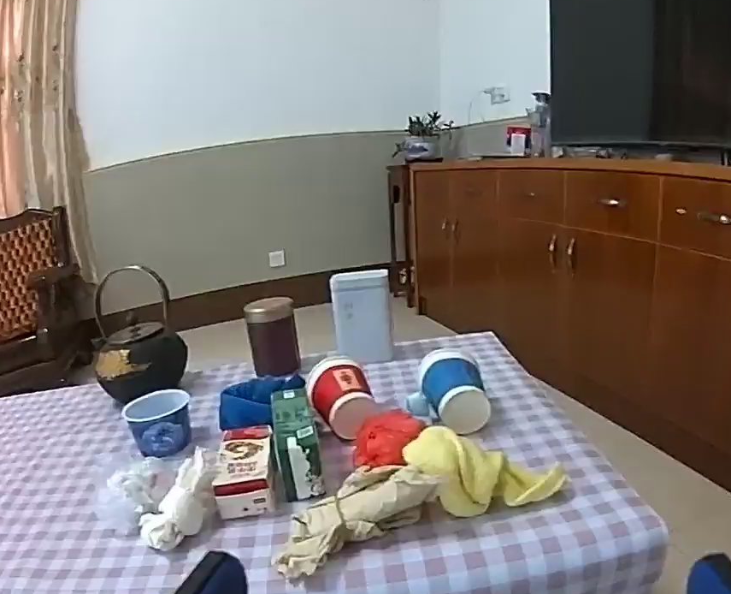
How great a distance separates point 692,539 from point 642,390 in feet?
1.587

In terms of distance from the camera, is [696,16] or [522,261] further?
[522,261]

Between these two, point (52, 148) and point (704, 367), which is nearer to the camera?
point (704, 367)

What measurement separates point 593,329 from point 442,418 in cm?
109.5

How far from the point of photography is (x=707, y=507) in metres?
0.935

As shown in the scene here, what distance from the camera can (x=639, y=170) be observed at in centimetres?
118.2

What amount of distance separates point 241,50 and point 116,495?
2.800m

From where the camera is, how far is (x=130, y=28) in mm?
2461

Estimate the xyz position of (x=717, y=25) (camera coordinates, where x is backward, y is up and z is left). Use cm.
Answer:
(-109.9, 84.6, -91.9)

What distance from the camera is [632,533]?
1.078 feet

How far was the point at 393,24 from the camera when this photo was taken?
2.878m

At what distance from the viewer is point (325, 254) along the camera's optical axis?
302.6 cm

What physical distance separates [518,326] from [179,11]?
2.497 meters

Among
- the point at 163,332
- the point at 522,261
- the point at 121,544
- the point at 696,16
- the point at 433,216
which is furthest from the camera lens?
the point at 433,216

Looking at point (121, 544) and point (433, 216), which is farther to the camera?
point (433, 216)

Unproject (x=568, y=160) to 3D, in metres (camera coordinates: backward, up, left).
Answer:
(-1.444, 0.428, -0.581)

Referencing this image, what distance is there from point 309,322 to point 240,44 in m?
1.631

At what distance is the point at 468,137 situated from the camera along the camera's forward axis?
2739 millimetres

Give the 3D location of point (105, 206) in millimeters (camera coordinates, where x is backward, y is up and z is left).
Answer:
(-2618, 552, 1436)

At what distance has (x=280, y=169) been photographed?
285.8 centimetres

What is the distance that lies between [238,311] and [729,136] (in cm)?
252.6

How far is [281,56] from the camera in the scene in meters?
2.744

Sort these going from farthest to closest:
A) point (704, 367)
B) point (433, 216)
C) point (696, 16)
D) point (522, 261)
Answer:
point (433, 216), point (522, 261), point (696, 16), point (704, 367)
